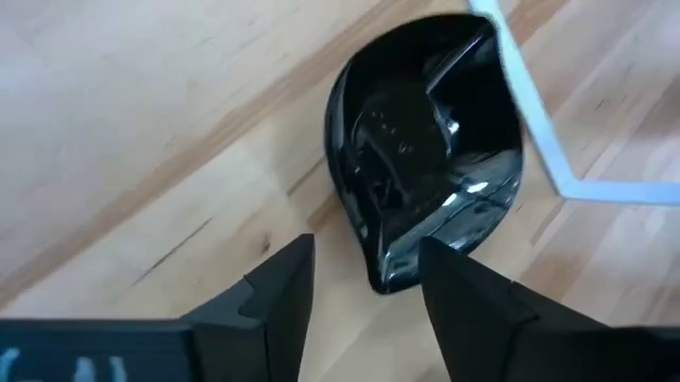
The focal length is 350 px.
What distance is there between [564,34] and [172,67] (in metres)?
0.194

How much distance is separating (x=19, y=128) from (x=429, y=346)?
6.10 inches

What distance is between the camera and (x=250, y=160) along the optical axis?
4.31 inches

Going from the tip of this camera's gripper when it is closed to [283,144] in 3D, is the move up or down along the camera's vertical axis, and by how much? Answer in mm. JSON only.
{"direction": "up", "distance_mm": 35}

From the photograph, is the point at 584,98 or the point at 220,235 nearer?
the point at 220,235

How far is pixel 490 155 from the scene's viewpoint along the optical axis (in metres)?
0.106

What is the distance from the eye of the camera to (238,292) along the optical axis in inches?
2.63

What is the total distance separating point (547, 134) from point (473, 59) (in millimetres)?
101

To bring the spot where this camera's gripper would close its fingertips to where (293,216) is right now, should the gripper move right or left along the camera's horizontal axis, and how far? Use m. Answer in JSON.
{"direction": "left", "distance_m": 0.026}

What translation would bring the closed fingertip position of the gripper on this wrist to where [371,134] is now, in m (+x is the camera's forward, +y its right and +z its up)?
(-0.010, -0.002, 0.036)

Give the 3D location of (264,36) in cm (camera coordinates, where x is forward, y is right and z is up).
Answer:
(11.0, -2.5, 5.1)

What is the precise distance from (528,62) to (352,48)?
9.9 centimetres

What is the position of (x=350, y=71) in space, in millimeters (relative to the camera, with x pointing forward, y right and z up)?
(98, 2, 35)

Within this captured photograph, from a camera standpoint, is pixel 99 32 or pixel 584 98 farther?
pixel 584 98

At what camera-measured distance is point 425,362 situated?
0.145 meters

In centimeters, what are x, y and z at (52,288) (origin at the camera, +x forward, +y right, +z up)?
(8.8, -7.5, -2.4)

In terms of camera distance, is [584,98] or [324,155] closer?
[324,155]

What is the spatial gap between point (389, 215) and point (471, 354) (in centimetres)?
4.1

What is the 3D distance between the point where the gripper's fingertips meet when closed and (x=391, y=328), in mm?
45

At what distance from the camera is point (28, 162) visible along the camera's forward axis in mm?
85

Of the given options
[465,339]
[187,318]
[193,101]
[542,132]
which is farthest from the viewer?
[542,132]

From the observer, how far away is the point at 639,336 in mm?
39

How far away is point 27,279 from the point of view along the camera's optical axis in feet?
0.280

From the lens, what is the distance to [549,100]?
17.7 centimetres

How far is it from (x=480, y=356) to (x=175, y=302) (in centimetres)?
8.3

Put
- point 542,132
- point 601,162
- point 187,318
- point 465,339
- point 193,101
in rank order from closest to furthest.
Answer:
point 187,318 → point 465,339 → point 193,101 → point 542,132 → point 601,162

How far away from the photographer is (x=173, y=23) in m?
0.098
